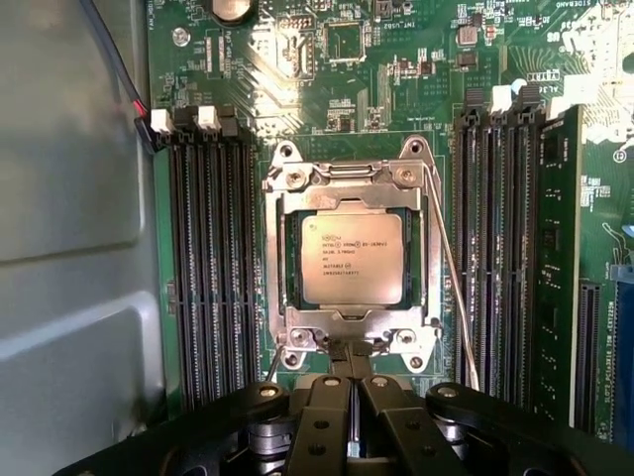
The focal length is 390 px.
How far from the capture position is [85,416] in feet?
0.468

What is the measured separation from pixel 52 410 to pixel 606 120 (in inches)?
9.23

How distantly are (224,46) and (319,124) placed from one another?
0.183ft

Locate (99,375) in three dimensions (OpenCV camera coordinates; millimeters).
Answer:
(-84, 52, 150)

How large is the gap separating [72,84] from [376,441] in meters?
0.149

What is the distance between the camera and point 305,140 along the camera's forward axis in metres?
0.173

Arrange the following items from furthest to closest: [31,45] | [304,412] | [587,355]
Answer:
1. [587,355]
2. [31,45]
3. [304,412]

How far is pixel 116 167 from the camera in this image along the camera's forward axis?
158 mm

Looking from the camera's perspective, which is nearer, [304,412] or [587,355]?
[304,412]

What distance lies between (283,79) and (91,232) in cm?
10.1

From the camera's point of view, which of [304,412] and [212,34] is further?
[212,34]

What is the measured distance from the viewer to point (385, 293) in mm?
167

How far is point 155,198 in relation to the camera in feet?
0.592

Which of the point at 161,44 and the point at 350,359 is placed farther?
the point at 161,44

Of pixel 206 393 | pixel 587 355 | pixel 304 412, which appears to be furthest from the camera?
pixel 206 393

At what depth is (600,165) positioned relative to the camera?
0.529ft

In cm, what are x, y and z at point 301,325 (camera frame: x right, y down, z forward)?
(-0.7, 3.7, 17.2)

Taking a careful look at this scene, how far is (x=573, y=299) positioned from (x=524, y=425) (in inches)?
2.74

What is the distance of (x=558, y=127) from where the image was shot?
143 millimetres

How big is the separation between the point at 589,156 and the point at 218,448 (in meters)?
0.176

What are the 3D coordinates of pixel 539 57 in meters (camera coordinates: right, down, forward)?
(0.093, -0.077, 0.160)

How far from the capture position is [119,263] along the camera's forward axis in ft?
0.527

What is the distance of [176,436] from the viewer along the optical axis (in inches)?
3.26
